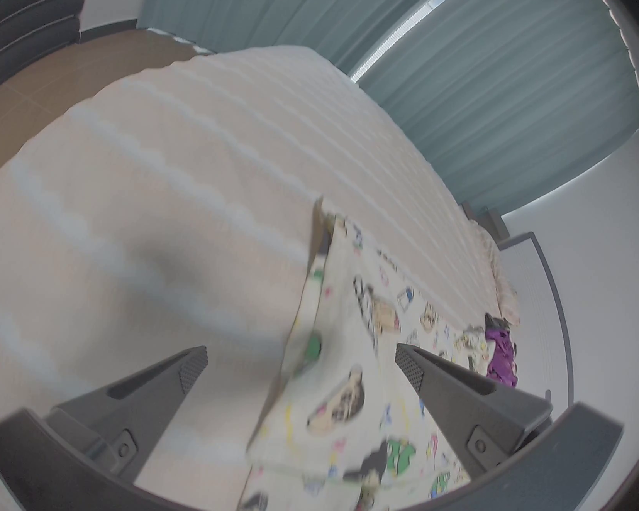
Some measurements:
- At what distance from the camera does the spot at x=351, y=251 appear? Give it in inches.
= 6.7
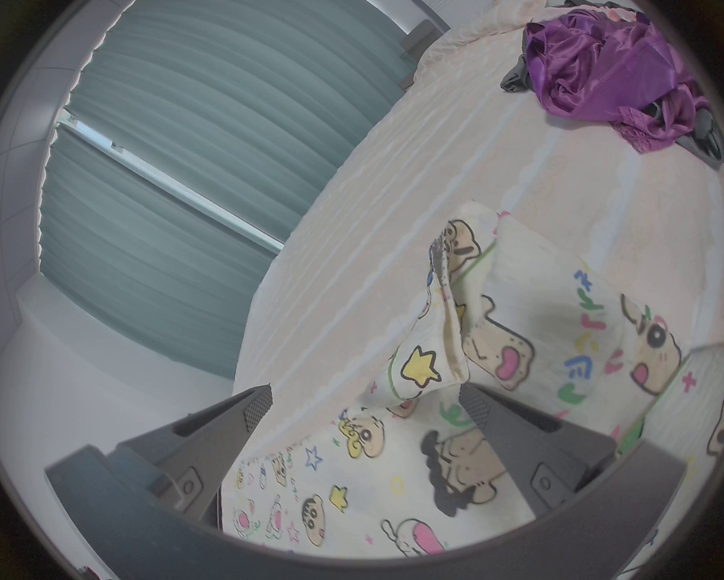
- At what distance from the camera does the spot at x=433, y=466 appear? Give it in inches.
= 3.1
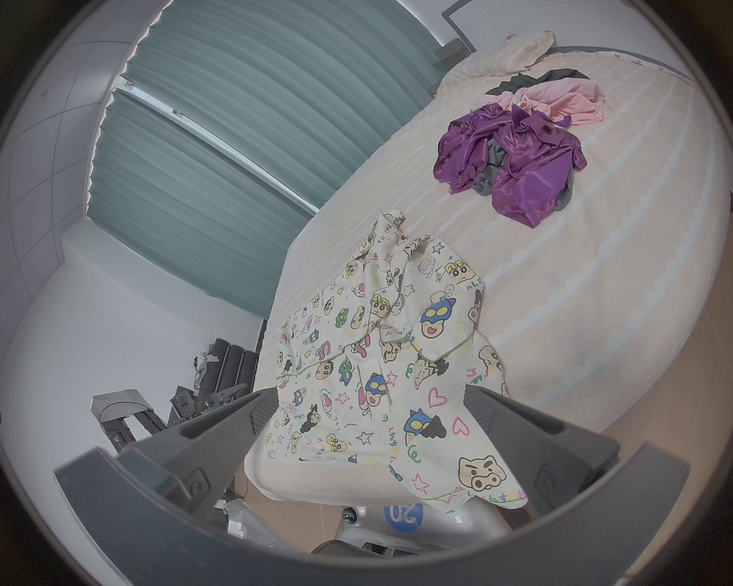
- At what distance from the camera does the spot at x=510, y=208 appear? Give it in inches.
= 9.7
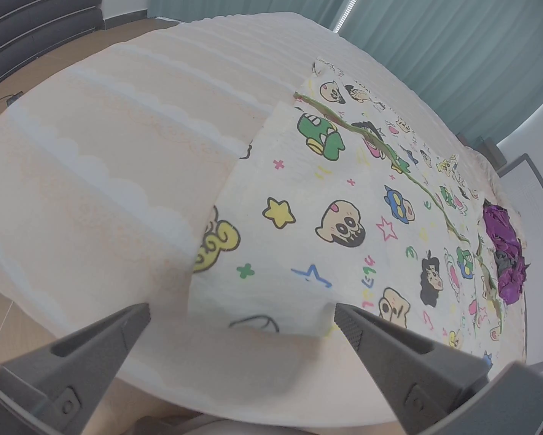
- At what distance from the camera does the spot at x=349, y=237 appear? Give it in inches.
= 5.6
